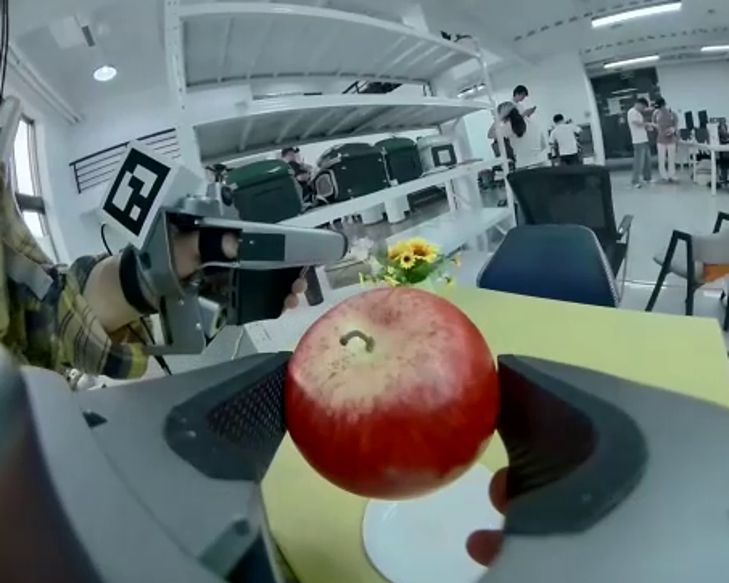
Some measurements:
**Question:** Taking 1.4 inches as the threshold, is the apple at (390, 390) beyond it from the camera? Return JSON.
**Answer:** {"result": true}

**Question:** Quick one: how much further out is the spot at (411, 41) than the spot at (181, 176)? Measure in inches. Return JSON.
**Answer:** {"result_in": 28.8}

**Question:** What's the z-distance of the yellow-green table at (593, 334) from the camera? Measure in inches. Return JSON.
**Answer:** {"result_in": 12.5}

